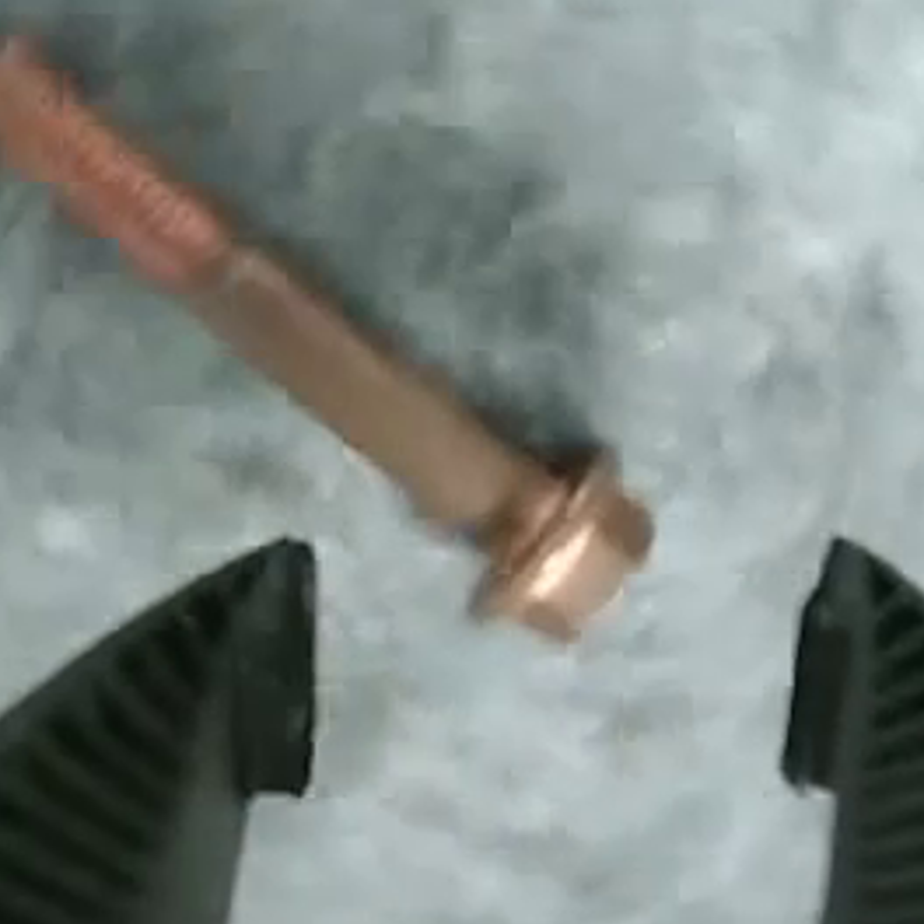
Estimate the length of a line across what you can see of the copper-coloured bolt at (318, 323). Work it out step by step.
True size ~ 7.7 cm
Edges: (10, 35), (611, 597)
Apparent size = sqrt((611 - 10)**2 + (597 - 35)**2) = 823 px
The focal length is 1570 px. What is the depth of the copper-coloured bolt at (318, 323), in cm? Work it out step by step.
Depth = focal length * true size / apparent size = 1570 * 7.7 / 823 = 14.7 cm
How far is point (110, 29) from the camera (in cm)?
14.7
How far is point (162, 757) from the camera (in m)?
0.10
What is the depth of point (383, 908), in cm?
16.7
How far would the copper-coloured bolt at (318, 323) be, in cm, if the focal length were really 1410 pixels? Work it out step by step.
Depth = focal length * true size / apparent size = 1410 * 7.7 / 823 = 13.2 cm
